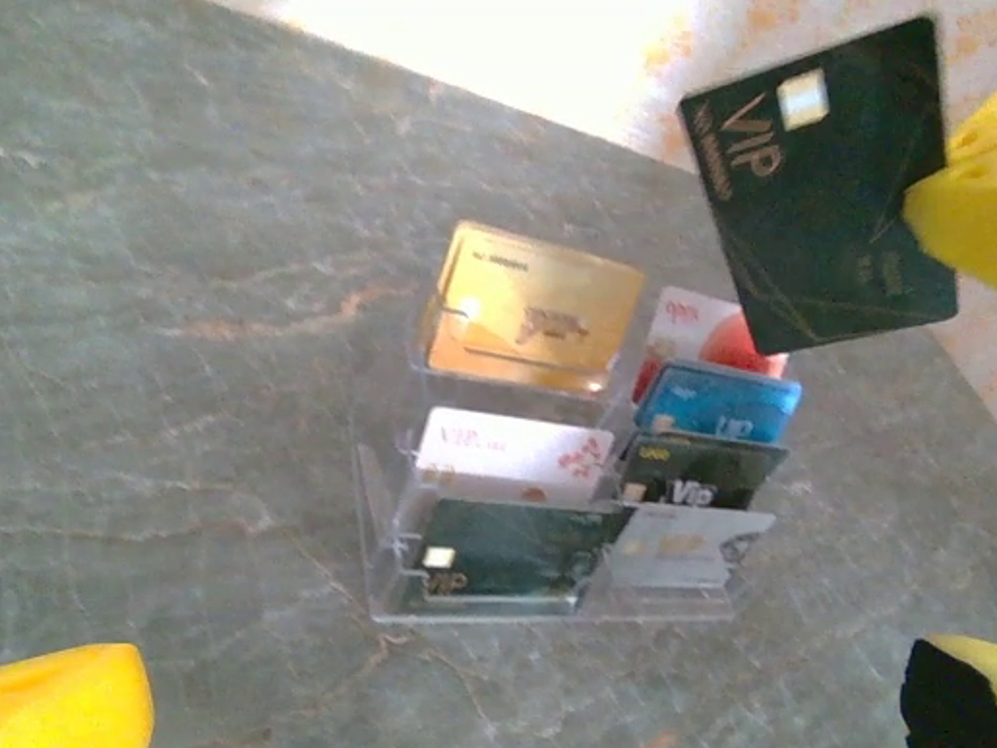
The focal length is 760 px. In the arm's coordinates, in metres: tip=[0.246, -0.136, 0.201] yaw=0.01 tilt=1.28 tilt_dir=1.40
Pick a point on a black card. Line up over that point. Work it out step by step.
Black card: at (817, 183)
Spot straight below the gripper: below the image
Error right in the image ~ 0.063 m
Error up in the image ~ 0.122 m
Image right, in the arm's axes = (cos(yaw), sin(yaw)) = (cos(0.01), sin(0.01)) = (1.000, 0.010)
Image up, in the arm's axes = (-sin(yaw), cos(yaw)) = (-0.010, 1.000)
Move = error right * image right + error up * image up = 0.063 * (1.000, 0.010) + 0.122 * (-0.010, 1.000) = (0.062, 0.123) m
New position = tip + move = (0.246, -0.136) + (0.062, 0.123) = (0.308, -0.013) m
Length of the move = sqrt(0.062**2 + 0.123**2) = 0.138 m
Lined up already (within 0.02 m)? 0.138 >= 0.02, so no
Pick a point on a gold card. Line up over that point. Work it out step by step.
Gold card: at (533, 309)
Spot straight below the gripper: below the image
Error right in the image ~ 0.055 m
Error up in the image ~ 0.202 m
Image right, in the arm's axes = (cos(yaw), sin(yaw)) = (cos(0.01), sin(0.01)) = (1.000, 0.010)
Image up, in the arm's axes = (-sin(yaw), cos(yaw)) = (-0.010, 1.000)
Move = error right * image right + error up * image up = 0.055 * (1.000, 0.010) + 0.202 * (-0.010, 1.000) = (0.053, 0.203) m
New position = tip + move = (0.246, -0.136) + (0.053, 0.203) = (0.299, 0.067) m
Length of the move = sqrt(0.053**2 + 0.203**2) = 0.210 m
Lined up already (within 0.02 m)? 0.210 >= 0.02, so no
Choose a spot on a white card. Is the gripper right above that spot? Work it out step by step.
White card: at (494, 450)
Spot straight below the gripper: below the image
Error right in the image ~ 0.058 m
Error up in the image ~ 0.157 m
Image right, in the arm's axes = (cos(yaw), sin(yaw)) = (cos(0.01), sin(0.01)) = (1.000, 0.010)
Image up, in the arm's axes = (-sin(yaw), cos(yaw)) = (-0.010, 1.000)
Move = error right * image right + error up * image up = 0.058 * (1.000, 0.010) + 0.157 * (-0.010, 1.000) = (0.056, 0.158) m
New position = tip + move = (0.246, -0.136) + (0.056, 0.158) = (0.302, 0.022) m
Length of the move = sqrt(0.056**2 + 0.158**2) = 0.168 m
Lined up (within 0.02 m)? 0.168 >= 0.02, so no
